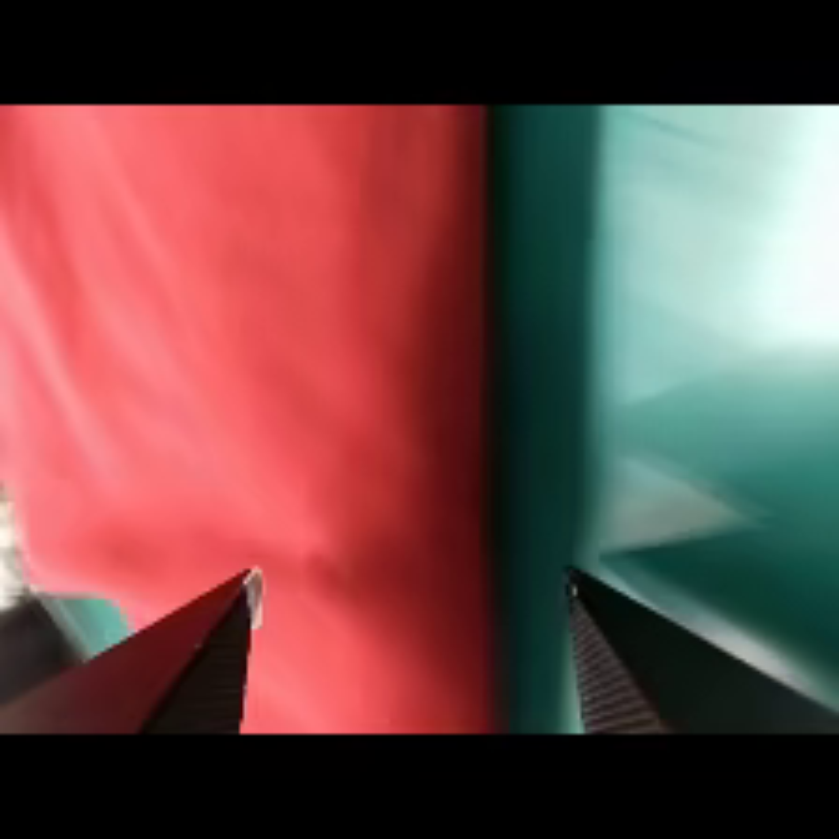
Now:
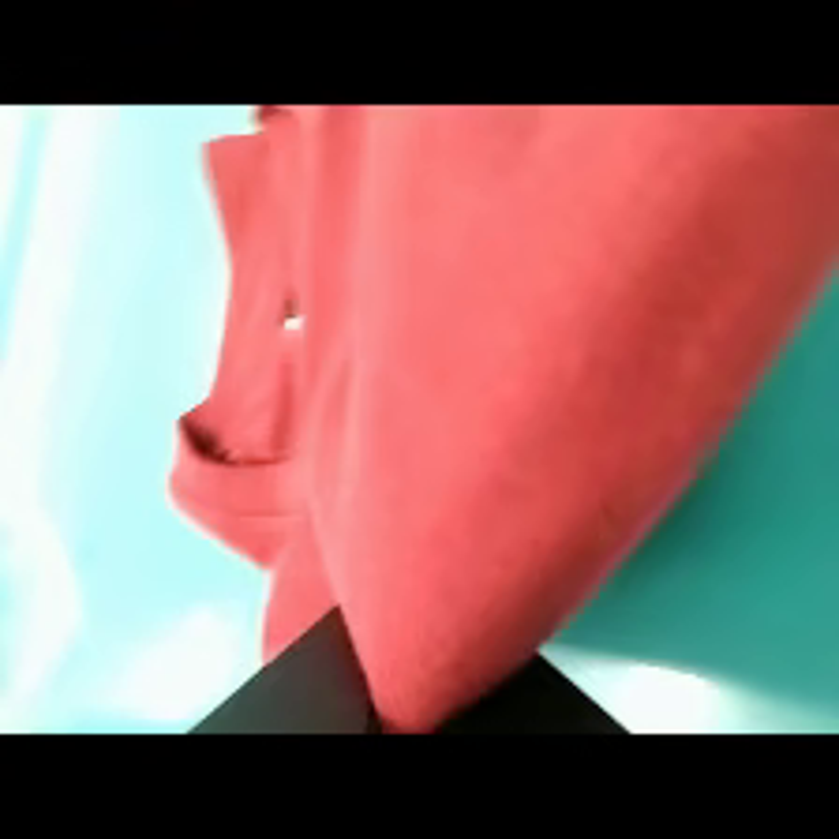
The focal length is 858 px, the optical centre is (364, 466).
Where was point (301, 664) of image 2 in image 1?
on the gripper
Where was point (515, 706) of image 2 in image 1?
on the gripper
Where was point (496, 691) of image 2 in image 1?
on the gripper
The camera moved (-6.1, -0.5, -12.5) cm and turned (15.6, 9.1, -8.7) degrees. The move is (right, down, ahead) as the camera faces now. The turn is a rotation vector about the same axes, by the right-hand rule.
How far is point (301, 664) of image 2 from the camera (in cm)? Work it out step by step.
Same point in image 1: it moves with the camera, so can't triangulate
Depth by eye ~ 12.1 cm
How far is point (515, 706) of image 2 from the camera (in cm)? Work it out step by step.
Same point in image 1: it moves with the camera, so can't triangulate
Depth by eye ~ 11.2 cm
